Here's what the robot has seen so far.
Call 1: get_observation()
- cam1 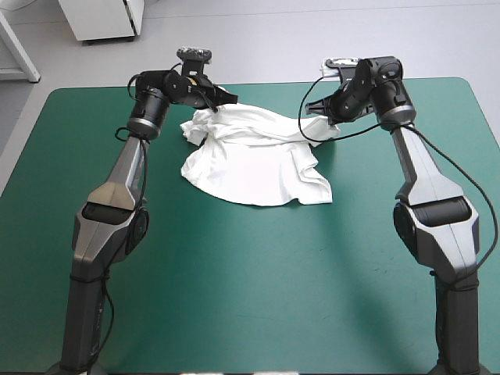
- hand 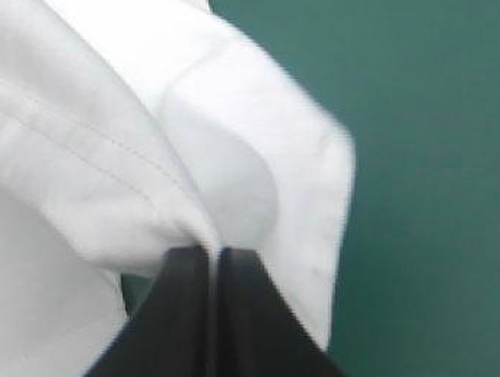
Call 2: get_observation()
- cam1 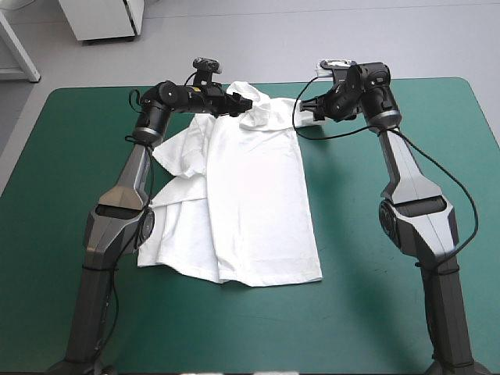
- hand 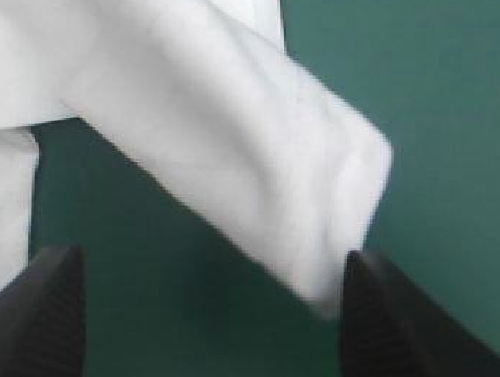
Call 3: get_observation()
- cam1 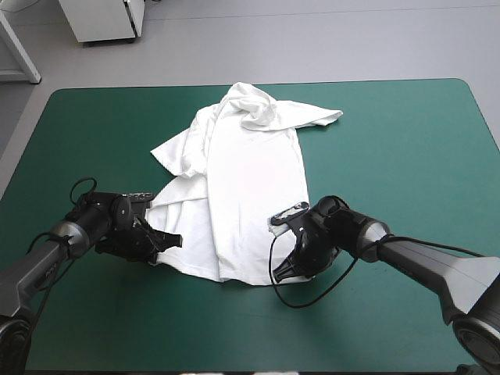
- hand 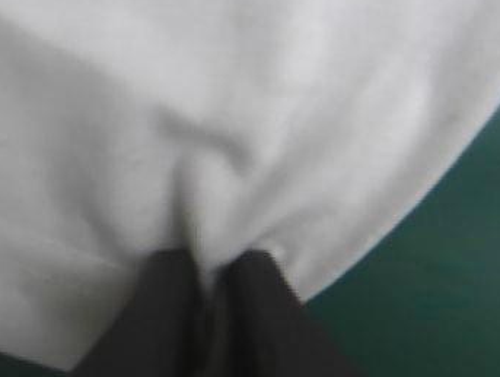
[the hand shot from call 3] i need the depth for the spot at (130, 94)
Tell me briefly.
9.7 cm or so.
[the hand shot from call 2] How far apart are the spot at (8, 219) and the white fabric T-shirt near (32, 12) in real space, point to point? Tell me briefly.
approx 6.0 cm
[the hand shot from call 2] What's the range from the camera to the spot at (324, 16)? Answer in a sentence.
The depth is 20.2 cm.
